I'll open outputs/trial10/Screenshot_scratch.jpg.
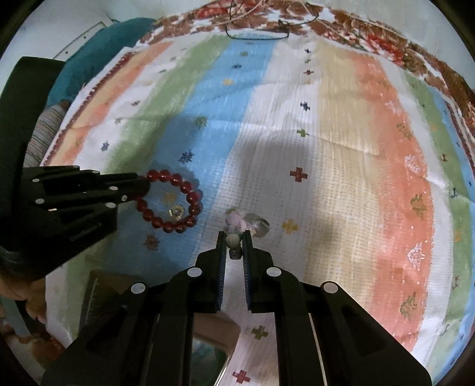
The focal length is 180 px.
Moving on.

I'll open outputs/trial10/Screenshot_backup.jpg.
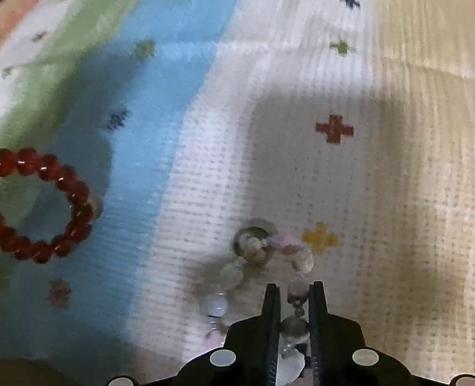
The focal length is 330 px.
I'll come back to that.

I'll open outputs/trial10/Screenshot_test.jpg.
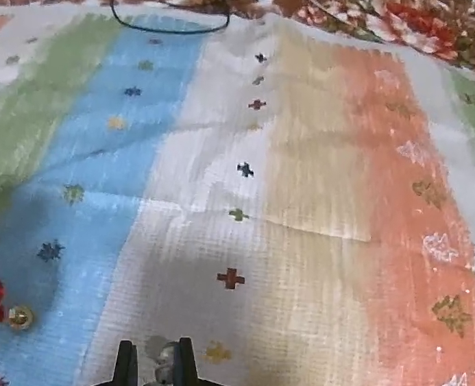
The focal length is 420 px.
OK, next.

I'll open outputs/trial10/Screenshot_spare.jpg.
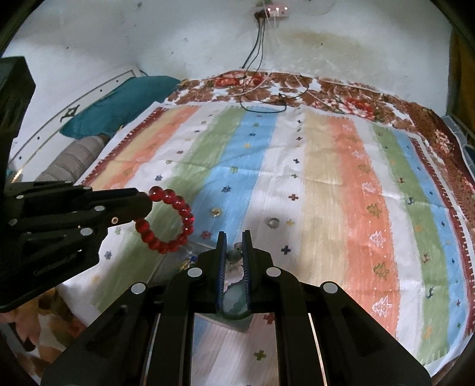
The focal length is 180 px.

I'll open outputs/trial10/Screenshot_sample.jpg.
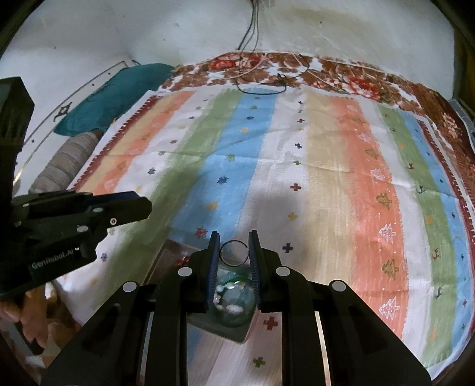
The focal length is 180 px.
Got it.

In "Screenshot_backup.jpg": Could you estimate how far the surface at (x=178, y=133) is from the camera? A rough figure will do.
The camera sees the surface at (x=178, y=133) at a depth of 19 centimeters.
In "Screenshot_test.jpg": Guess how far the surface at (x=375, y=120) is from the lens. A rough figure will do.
The scene depth at the surface at (x=375, y=120) is 48 centimeters.
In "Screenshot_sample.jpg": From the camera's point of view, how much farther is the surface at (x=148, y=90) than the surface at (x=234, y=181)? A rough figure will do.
The extra depth of the surface at (x=148, y=90) over the surface at (x=234, y=181) is 38 centimeters.
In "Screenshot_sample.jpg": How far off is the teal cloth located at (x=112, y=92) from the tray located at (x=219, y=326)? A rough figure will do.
Between the tray located at (x=219, y=326) and the teal cloth located at (x=112, y=92), the distance is 97 centimeters.
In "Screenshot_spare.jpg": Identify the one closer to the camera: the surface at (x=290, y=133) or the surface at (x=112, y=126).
Between the surface at (x=290, y=133) and the surface at (x=112, y=126), the one closer to the camera is the surface at (x=290, y=133).
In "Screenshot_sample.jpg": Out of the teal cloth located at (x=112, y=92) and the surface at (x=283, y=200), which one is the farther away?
Checking the teal cloth located at (x=112, y=92) against the surface at (x=283, y=200), the farther from the camera turns out to be the teal cloth located at (x=112, y=92).
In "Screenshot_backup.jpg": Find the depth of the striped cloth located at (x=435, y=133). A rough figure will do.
The striped cloth located at (x=435, y=133) sits 15 centimeters from the camera.
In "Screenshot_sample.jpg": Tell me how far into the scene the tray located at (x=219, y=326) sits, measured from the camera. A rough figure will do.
In camera coordinates, the tray located at (x=219, y=326) has a depth of 19 centimeters.
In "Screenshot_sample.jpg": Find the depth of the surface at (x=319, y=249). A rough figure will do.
Along the camera's viewing axis, the surface at (x=319, y=249) is 25 centimeters out.
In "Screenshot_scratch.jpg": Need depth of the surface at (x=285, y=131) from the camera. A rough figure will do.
From the look of it, the surface at (x=285, y=131) is 22 centimeters from the camera.
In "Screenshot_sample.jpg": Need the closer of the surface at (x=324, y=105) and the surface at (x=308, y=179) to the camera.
Of the surface at (x=324, y=105) and the surface at (x=308, y=179), nearest the camera position is the surface at (x=308, y=179).
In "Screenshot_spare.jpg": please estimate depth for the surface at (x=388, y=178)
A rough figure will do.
The picture puts the surface at (x=388, y=178) at a depth of 36 centimeters.
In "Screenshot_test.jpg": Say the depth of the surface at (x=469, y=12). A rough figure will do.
The surface at (x=469, y=12) lies at roughly 75 centimeters from the camera.
